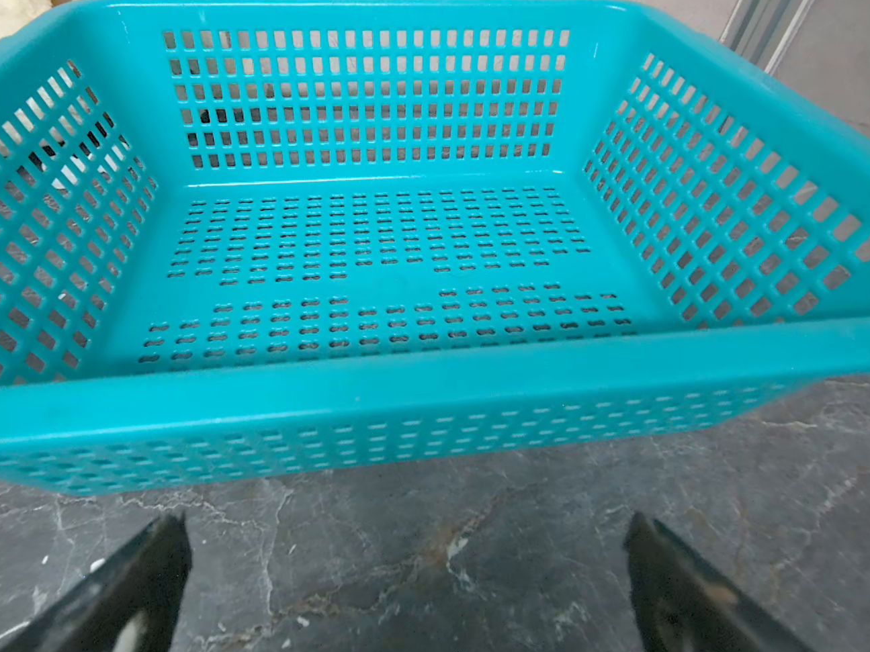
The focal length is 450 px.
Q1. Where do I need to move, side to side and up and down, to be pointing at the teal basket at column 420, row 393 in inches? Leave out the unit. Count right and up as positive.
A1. (0.0, 1.0)

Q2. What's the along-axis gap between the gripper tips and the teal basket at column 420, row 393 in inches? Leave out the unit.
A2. 0.5

